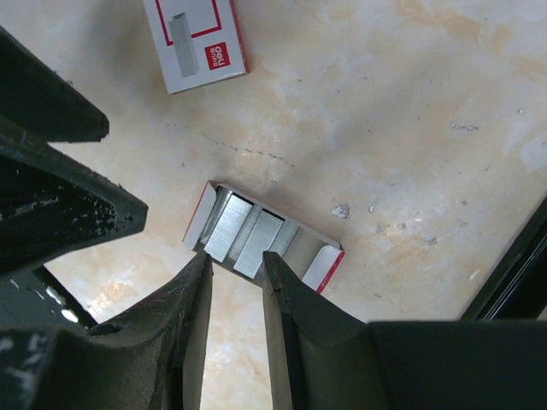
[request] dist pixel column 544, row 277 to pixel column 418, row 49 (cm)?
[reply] 11.1
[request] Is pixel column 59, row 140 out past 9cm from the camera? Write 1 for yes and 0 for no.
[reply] 1
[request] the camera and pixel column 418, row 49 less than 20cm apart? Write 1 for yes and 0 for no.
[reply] 1
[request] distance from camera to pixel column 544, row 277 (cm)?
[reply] 16.5
